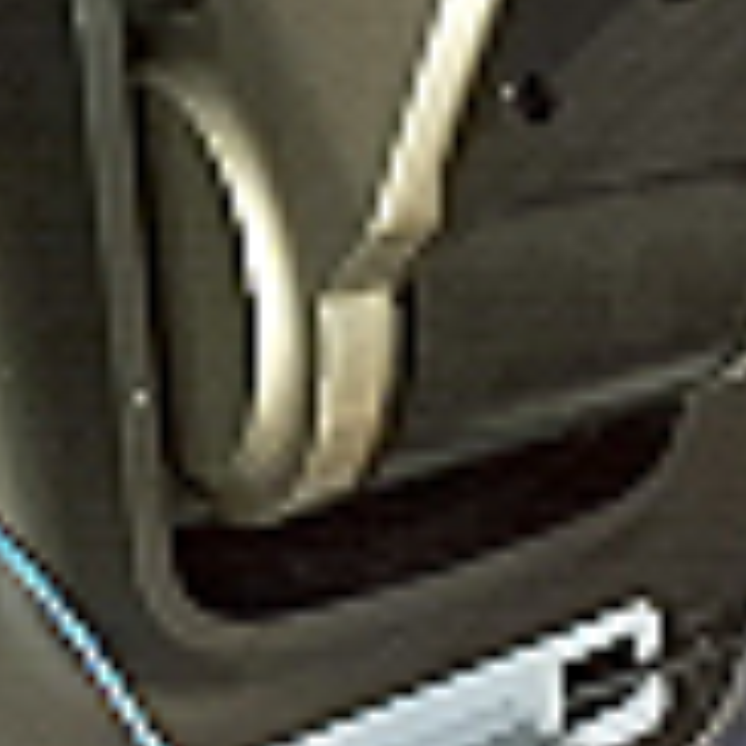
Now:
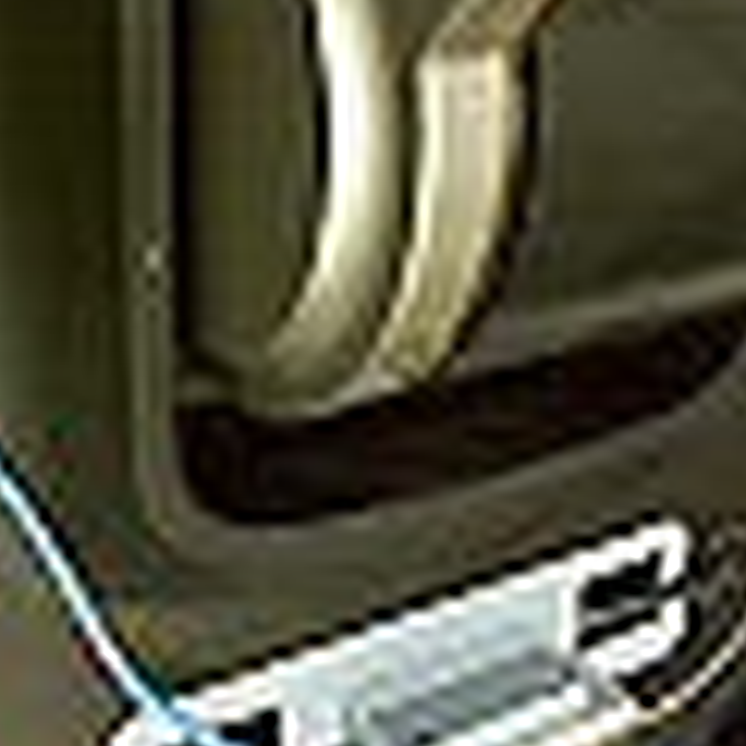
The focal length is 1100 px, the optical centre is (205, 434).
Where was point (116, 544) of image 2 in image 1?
[139, 641]
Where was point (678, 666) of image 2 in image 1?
[670, 738]
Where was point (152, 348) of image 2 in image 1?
[144, 473]
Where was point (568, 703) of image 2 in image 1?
out of view
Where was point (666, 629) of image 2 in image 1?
[651, 703]
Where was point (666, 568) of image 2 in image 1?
[642, 647]
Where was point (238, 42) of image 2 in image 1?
[189, 236]
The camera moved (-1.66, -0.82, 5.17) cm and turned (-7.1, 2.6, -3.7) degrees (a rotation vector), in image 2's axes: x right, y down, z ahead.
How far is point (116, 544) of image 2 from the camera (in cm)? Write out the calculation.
Same point in image 1: (139, 641)
Lens distortion: small
With the camera's turn undone = (139, 641) rotated by (7.1, -2.6, 3.7) degrees = (81, 497)
Parallax in y = 497 − 544 = -47 px
Pixels from centre = 497 − 434 = 63 px
Depth = (focal length × move down − pixels from centre × move ahead) ÷ parallax = (1100 × (-0.82) − 63 × 5.17) ÷ (-47) = (-902 − 325.71) ÷ (-47) = -1227.71 ÷ (-47) = 26.1 cm
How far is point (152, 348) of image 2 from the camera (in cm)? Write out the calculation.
Same point in image 1: (144, 473)
Lens distortion: small
With the camera's turn undone = (144, 473) rotated by (7.1, -2.6, 3.7) degrees = (95, 331)
Parallax in x = 95 − 152 = -57 px
Pixels from centre = 95 − 205 = -110 px
Depth = (focal length × move right − pixels from centre × move ahead) ÷ parallax = (1100 × (-1.66) − (-110) × 5.17) ÷ (-57) = (-1826 − (-568.7)) ÷ (-57) = -1257.3 ÷ (-57) = 22.1 cm
